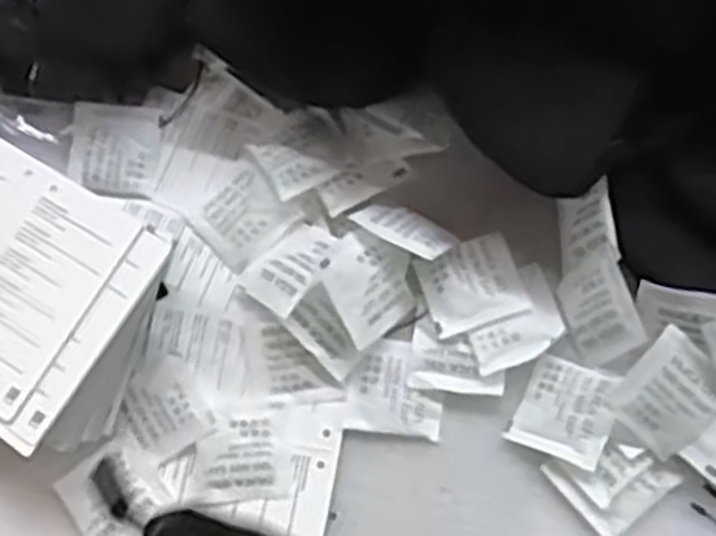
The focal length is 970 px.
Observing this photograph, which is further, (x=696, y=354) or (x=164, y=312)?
(x=164, y=312)

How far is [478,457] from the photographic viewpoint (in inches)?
15.47

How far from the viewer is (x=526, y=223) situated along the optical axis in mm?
415

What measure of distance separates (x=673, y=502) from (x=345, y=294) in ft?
0.508

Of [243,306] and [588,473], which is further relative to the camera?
[243,306]

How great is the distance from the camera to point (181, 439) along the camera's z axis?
405 millimetres

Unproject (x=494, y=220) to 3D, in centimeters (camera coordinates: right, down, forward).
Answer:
(5.9, -2.1, 41.8)

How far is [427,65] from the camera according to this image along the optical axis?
383 mm

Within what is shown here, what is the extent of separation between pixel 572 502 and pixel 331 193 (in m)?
0.163

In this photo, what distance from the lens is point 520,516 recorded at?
15.14 inches

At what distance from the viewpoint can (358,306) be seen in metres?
0.391

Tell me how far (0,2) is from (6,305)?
0.458ft

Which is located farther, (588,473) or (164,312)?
(164,312)

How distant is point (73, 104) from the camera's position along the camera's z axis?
449 mm

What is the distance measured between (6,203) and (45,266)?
0.104 ft

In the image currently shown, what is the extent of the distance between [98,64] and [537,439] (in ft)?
0.822

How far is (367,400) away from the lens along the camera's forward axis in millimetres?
402

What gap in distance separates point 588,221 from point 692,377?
7.4 centimetres

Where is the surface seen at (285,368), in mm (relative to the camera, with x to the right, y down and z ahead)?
(-30, 42, 409)

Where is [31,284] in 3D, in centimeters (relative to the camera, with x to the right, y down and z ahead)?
(-12.9, 0.7, 39.1)

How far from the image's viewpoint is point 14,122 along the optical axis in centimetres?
45.2
